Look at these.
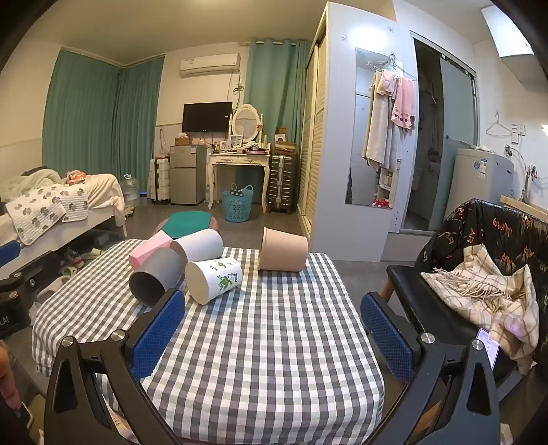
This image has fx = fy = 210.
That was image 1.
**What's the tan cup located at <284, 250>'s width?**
About 9.1 cm.

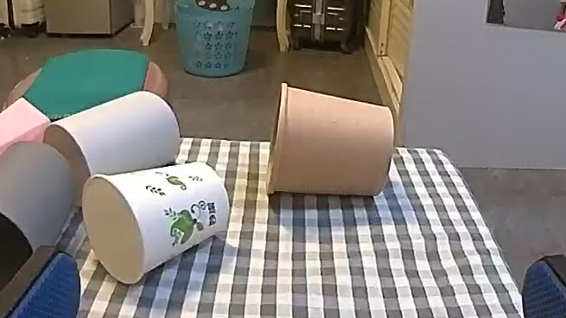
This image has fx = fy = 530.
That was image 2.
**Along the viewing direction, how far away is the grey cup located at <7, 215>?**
About 26.8 cm.

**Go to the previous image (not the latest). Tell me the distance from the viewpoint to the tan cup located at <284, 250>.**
About 39.0 cm.

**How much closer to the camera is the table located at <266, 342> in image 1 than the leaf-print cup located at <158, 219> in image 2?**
4.7 cm.

